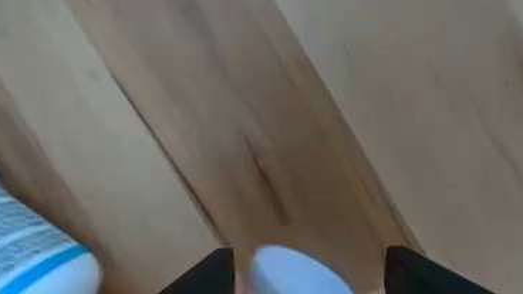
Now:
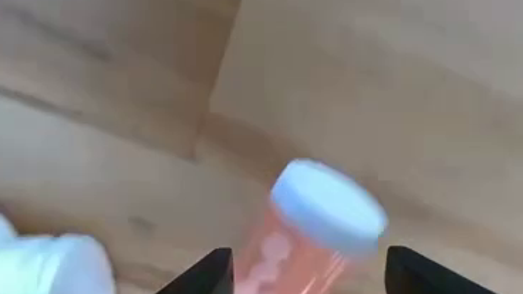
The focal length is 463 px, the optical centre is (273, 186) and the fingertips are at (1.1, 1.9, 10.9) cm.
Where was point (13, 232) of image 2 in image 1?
[93, 286]
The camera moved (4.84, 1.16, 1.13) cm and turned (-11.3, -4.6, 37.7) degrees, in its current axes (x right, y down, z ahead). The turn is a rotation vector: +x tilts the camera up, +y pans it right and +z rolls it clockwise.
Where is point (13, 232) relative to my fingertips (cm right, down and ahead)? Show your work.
Same point in image 1: (93, 286)
Lens distortion: small
With the camera's turn undone = (93, 286) rotated by (11.3, 4.6, -37.7) degrees = (202, 270)
Parallax in x = 202 - 13 = 189 px
Pixels from centre = 202 - 273 = -71 px
Depth = (focal length * move right - pixels from centre * move ahead) / parallax = (463 * 4.84 - (-71) * 1.13) / 189 = (2240.92 - (-80.23)) / 189 = 2321.15 / 189 = 12.3 cm
Right of the camera = (x - centre x) * depth / focal length = (13 - 273) * 12.3 / 463 = -6.9 cm
Down from the camera = (y - centre y) * depth / focal length = (232 - 186) * 12.3 / 463 = 1.2 cm
From the fingertips = (right, down, depth) - fingertips = (-6.9, 1.2, 12.3) - (1.1, 1.9, 10.9) = (-8.0, -0.7, 1.4) cm
Between the fingers? no
